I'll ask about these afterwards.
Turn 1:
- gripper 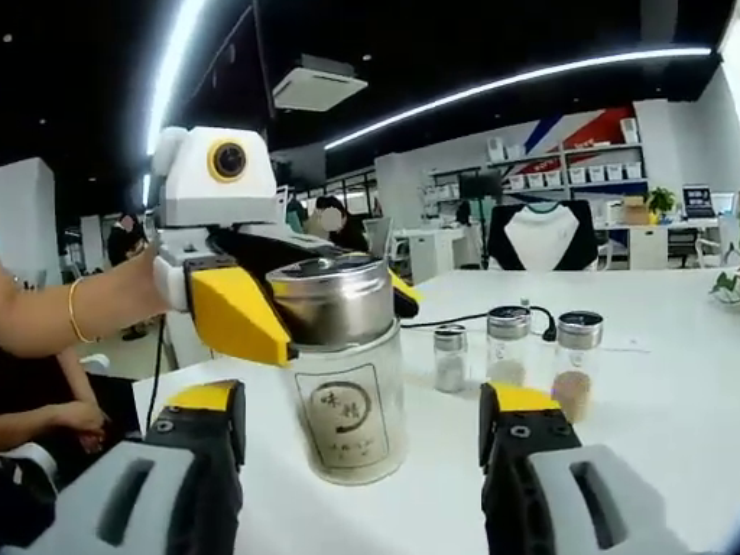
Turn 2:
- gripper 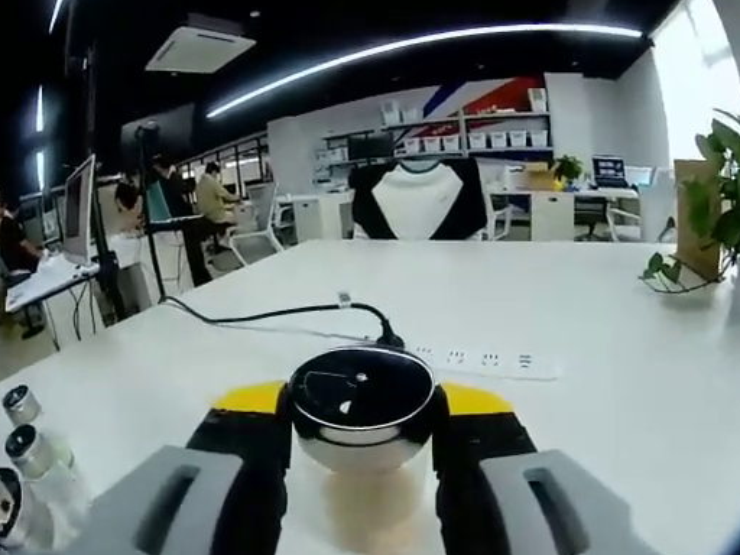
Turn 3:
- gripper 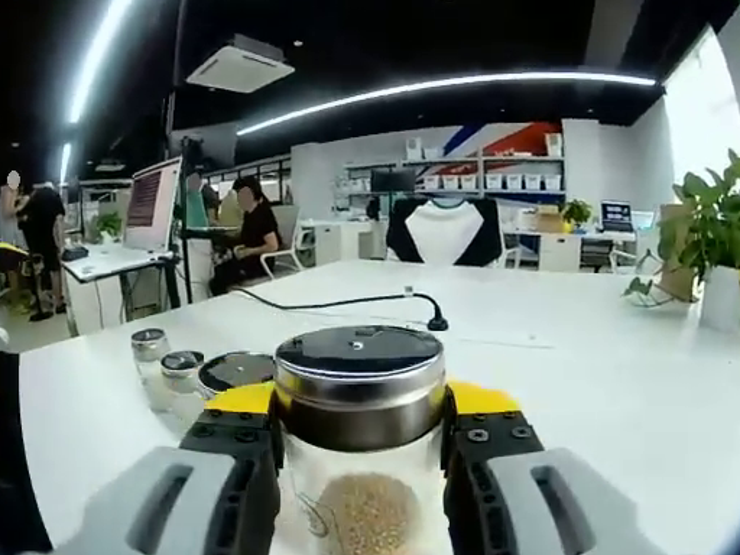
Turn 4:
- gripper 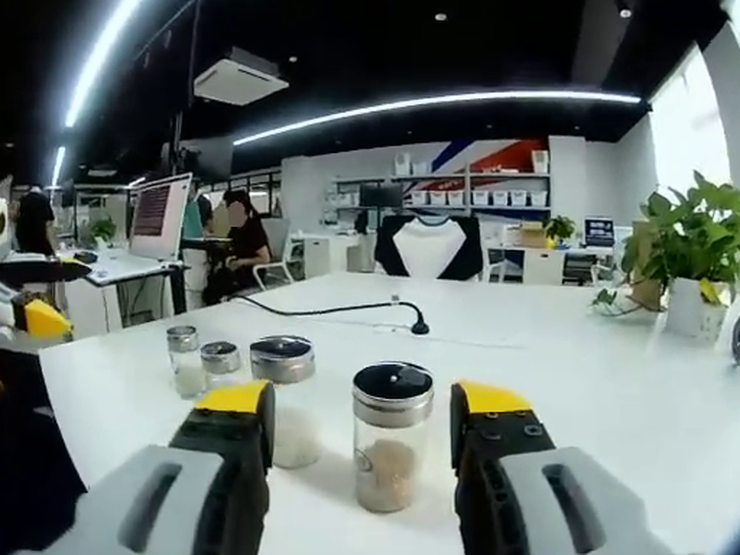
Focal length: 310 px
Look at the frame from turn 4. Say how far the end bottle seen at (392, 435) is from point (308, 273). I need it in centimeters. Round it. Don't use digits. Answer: three hundred sixty-five centimetres
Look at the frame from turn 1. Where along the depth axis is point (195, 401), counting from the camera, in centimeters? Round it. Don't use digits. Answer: nine centimetres
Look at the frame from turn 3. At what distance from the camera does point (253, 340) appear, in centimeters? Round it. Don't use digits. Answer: forty-eight centimetres
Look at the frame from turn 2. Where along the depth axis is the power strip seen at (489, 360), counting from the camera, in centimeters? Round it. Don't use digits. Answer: thirty-three centimetres
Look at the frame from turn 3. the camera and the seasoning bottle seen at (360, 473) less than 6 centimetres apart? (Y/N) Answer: N
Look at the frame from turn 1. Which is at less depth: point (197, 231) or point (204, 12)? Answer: point (197, 231)
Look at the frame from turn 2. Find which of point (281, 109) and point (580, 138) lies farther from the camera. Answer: point (281, 109)
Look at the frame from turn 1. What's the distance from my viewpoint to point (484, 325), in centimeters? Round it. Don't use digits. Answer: sixty-one centimetres
